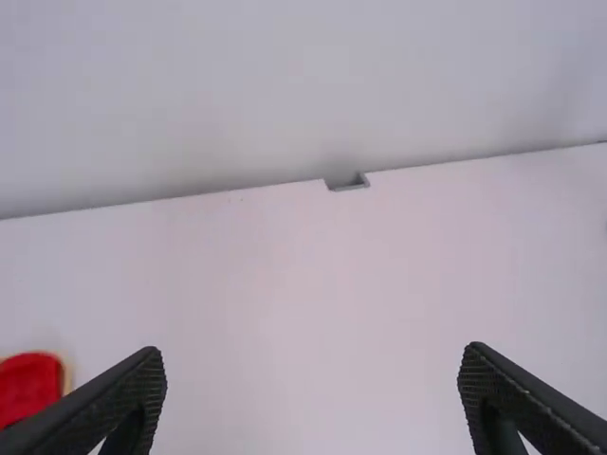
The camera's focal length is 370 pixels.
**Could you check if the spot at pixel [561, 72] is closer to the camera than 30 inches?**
Yes

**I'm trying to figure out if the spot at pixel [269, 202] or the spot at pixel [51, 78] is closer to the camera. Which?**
The spot at pixel [51, 78]

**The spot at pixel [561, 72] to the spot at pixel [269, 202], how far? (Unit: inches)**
19.3 inches

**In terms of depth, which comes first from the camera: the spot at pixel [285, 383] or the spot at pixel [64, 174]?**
The spot at pixel [285, 383]

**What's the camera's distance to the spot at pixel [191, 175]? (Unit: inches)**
19.9 inches

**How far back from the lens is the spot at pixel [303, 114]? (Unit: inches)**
19.2 inches

